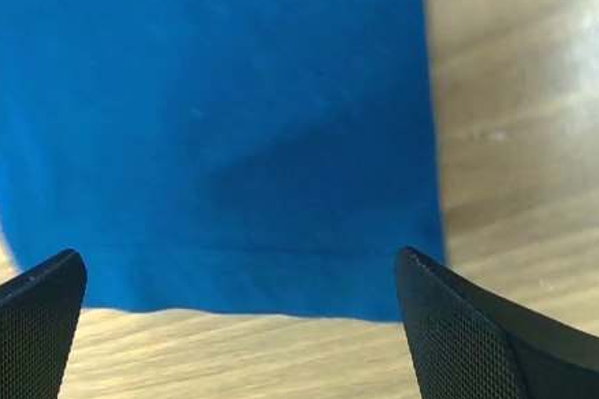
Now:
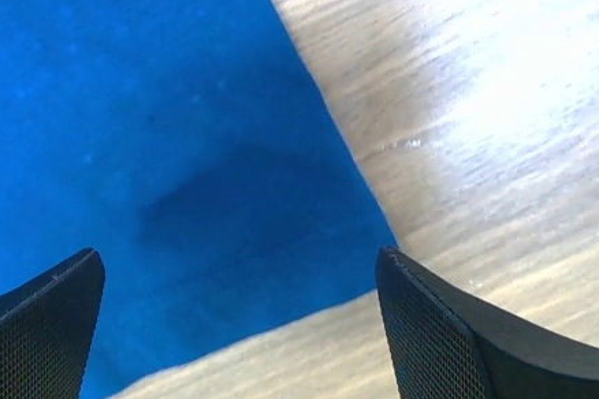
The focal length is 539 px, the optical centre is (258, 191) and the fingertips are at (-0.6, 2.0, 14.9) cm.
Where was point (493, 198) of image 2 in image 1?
[576, 203]
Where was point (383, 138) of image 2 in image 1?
[480, 122]
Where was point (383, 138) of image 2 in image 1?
[480, 122]
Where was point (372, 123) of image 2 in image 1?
[475, 103]
